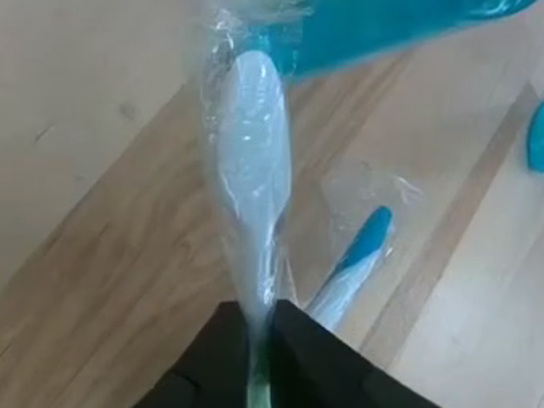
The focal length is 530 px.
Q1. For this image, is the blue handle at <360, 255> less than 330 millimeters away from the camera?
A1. Yep.

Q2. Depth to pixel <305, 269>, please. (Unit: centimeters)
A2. 14.5 centimeters.

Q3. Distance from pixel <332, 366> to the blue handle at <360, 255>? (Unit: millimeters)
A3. 82 millimeters.

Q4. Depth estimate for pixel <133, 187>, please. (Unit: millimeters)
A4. 117 millimeters.

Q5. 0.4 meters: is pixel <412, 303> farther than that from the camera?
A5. Nope.

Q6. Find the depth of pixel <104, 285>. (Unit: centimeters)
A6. 11.4 centimeters.

